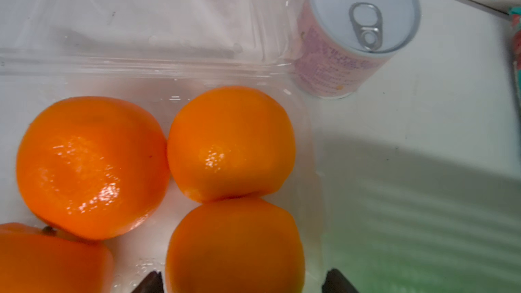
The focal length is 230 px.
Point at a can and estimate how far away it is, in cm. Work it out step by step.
Position in the image: (359, 18)
Endpoints: (301, 9), (403, 46)
Apparent span = √((403 − 301)² + (46 − 9)²) = 109 px
True span ≈ 6.9 cm
Distance = focal length × true span / apparent span = 230 × 6.9 / 109 = 14.6 cm
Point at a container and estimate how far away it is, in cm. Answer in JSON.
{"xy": [147, 27], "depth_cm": 19.9}
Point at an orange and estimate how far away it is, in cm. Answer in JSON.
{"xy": [92, 168], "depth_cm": 10.9}
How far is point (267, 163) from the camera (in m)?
0.115
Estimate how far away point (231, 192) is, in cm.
11.6
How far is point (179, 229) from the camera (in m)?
0.108
